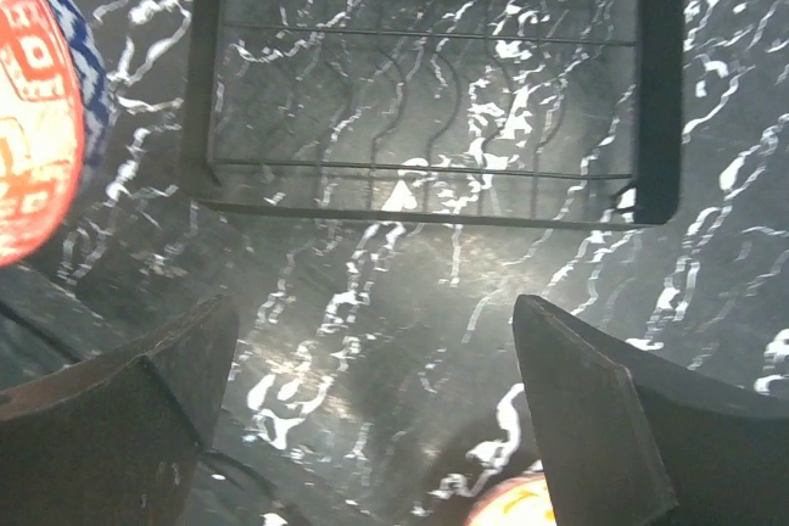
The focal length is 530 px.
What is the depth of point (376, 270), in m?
0.360
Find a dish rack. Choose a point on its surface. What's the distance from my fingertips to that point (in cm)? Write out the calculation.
Where the fingertips would meet: pixel (354, 301), depth ≈ 14.9 cm
Dish rack: pixel (436, 82), depth ≈ 36.9 cm
Ahead = object depth − fingertip depth = 36.9 − 14.9 = 22.0 cm
Right of the fingertips ≈ 4.6 cm
Down from the fingertips ≈ -12.7 cm
Total distance = √(ahead² + right² + down²) = √(22.0² + 4.6² + (-12.7)²) = 25.8 cm
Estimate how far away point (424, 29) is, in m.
0.370
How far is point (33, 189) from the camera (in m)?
0.199
